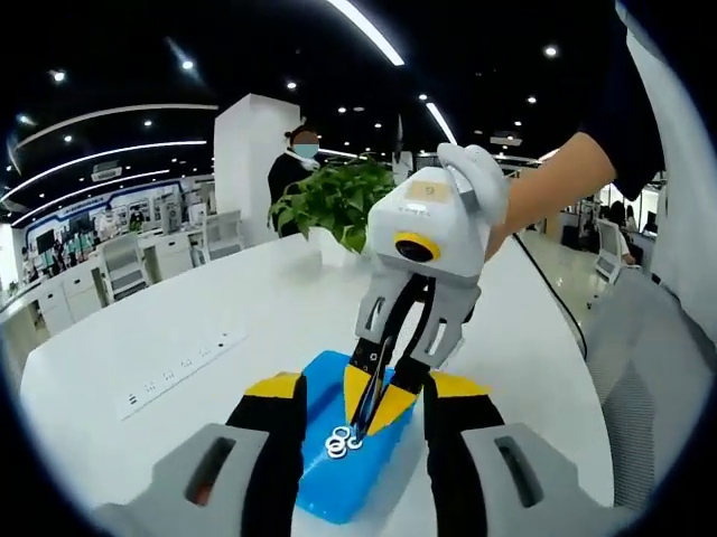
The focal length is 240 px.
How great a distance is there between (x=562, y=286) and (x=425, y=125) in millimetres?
4196

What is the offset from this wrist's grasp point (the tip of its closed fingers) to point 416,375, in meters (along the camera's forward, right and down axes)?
(0.028, 0.031, 0.012)

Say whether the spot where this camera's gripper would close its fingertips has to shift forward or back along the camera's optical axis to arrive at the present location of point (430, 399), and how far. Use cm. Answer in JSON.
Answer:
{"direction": "back", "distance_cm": 2.9}

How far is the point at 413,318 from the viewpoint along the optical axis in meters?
0.424

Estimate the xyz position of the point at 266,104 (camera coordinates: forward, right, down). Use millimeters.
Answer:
(2628, -1428, -2413)

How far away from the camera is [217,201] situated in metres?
3.130

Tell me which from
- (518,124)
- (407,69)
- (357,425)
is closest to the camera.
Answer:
(357,425)

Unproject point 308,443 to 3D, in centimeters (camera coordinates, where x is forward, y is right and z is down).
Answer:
(18.7, -5.6, 17.7)

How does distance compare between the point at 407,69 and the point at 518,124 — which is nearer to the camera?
the point at 407,69

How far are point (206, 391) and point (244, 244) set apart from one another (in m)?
3.041

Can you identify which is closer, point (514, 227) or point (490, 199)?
point (490, 199)

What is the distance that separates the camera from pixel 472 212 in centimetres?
11.9

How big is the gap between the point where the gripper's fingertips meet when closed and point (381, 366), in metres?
0.044

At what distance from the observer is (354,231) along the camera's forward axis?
62.2 centimetres

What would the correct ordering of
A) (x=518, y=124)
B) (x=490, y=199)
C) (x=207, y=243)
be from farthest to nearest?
(x=518, y=124)
(x=207, y=243)
(x=490, y=199)

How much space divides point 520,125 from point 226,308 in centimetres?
594.2

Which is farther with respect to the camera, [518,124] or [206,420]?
[518,124]

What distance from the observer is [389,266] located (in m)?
0.179

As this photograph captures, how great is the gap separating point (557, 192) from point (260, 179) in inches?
131.94

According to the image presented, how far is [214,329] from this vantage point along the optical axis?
387mm

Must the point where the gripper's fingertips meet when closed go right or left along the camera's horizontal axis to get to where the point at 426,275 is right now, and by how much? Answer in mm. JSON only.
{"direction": "right", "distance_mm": 40}

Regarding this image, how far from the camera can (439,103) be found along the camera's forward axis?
346.7 centimetres

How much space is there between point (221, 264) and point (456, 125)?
533.9cm

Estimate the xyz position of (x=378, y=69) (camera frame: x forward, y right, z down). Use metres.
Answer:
(2.564, 0.213, -2.945)

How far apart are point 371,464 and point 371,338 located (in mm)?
132

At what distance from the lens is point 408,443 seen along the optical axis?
18.7 centimetres

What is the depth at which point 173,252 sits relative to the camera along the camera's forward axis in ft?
5.996
